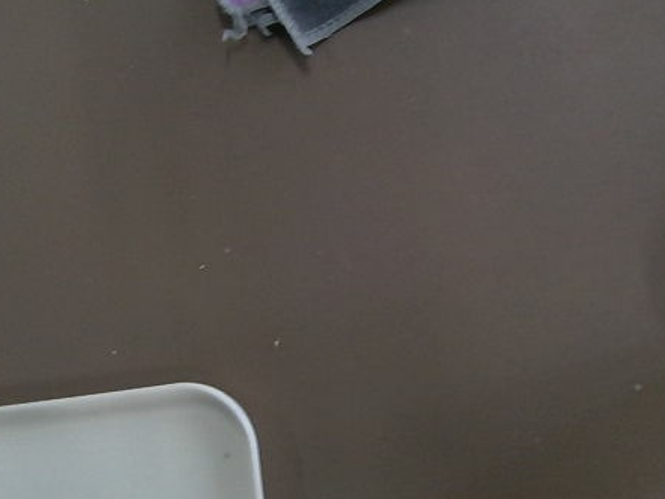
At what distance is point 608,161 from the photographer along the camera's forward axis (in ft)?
1.014

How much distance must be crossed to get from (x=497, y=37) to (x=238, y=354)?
0.193 m

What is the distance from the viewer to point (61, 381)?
35.7 cm

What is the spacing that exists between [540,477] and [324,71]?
0.697ft

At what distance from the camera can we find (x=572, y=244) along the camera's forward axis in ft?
1.020

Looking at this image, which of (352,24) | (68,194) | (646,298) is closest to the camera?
(646,298)

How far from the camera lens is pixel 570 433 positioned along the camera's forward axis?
30.8 centimetres

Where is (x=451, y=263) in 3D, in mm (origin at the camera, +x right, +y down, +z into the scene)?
(55, 7, 321)

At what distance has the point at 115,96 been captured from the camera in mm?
358

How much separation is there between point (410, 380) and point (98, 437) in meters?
0.159

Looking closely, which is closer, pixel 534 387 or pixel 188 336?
pixel 534 387

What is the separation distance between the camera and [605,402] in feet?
1.001

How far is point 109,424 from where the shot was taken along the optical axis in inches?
13.74

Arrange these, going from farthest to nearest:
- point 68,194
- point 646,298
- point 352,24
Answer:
1. point 68,194
2. point 352,24
3. point 646,298

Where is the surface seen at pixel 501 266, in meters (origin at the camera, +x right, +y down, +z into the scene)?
(0.077, 0.008, 0.317)

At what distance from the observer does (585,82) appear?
1.025 ft

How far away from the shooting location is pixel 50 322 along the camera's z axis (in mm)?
360

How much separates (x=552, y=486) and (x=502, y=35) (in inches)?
8.07

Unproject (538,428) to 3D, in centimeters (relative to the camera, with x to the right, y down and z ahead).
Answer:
(9.2, 8.0, 31.0)

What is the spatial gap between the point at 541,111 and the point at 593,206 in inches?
1.92

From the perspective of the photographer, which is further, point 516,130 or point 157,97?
point 157,97

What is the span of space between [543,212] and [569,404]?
0.086m

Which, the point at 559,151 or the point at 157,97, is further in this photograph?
the point at 157,97
